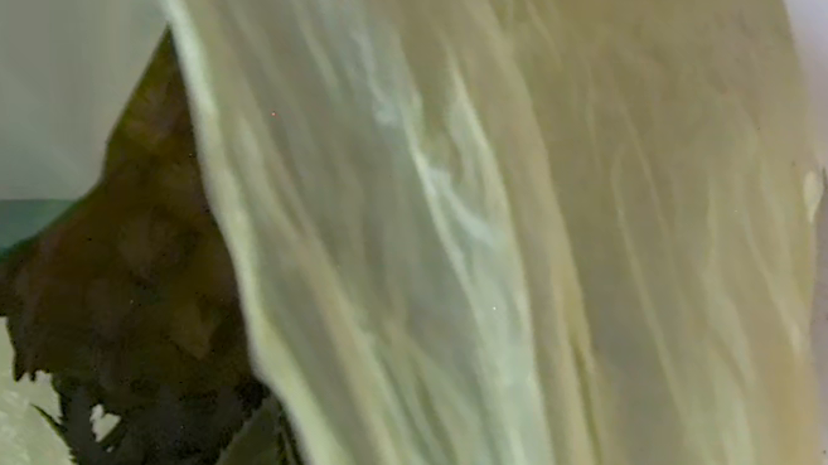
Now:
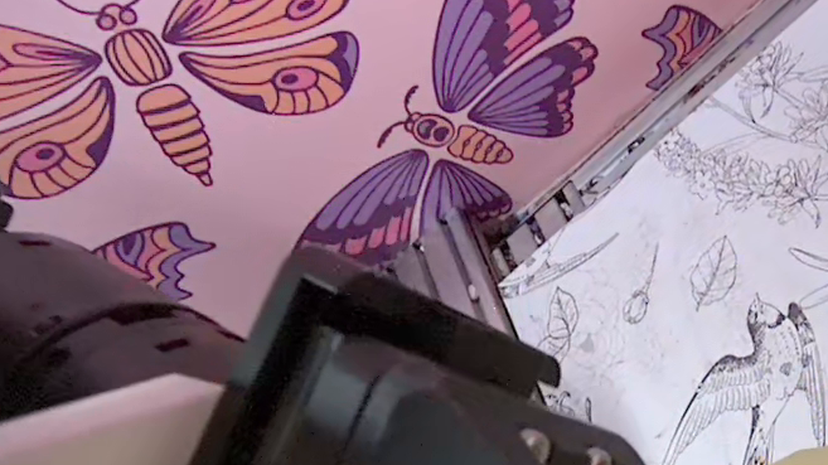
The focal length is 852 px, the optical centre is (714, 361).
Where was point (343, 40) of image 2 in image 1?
out of view
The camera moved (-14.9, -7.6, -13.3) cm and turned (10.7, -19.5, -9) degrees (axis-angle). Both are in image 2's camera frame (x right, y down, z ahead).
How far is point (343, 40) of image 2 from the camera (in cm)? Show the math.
Match in image 1: out of view, so can't triangulate
Depth by eye ~ 55.3 cm
